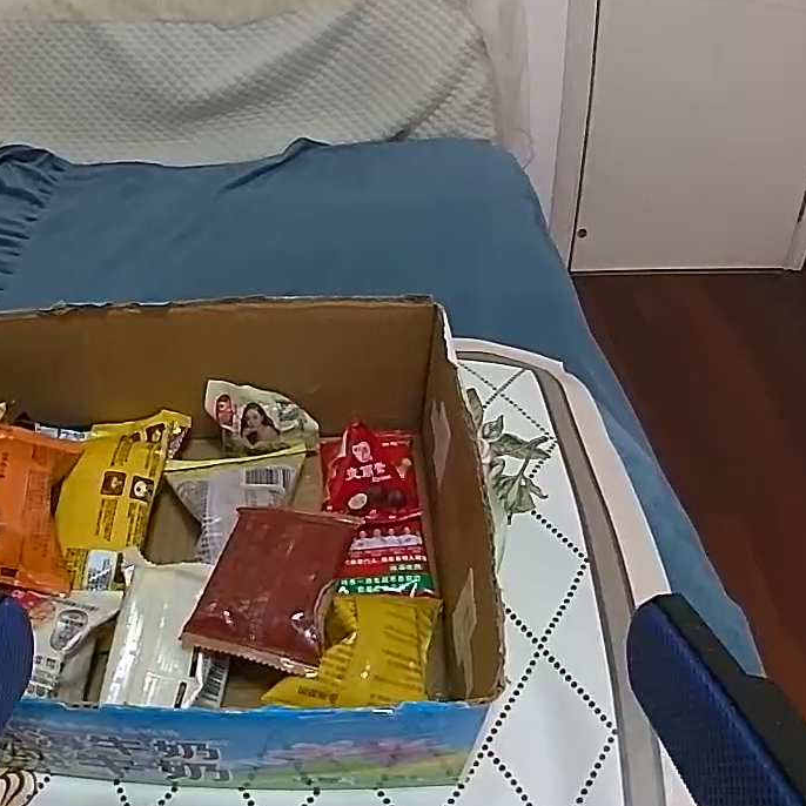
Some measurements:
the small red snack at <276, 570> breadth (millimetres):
53
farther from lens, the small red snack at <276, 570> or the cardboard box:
cardboard box
